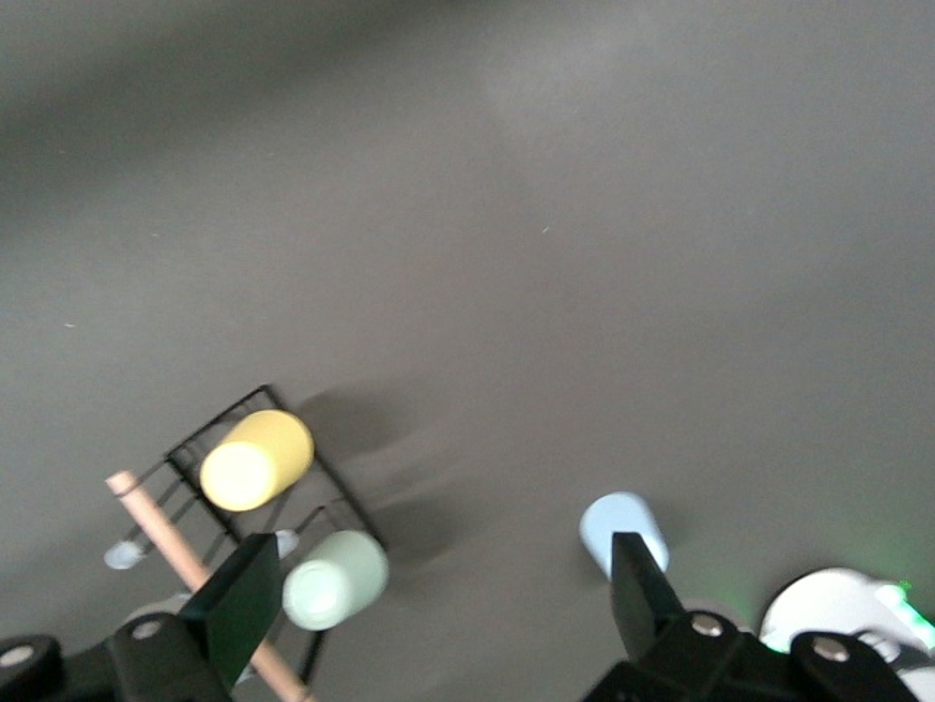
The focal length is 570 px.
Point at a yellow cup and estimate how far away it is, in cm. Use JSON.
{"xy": [265, 454], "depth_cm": 46.2}
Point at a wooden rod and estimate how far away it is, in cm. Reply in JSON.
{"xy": [135, 497], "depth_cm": 42.4}
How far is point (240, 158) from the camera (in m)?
0.546
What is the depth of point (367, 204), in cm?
56.1
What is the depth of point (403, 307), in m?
0.582
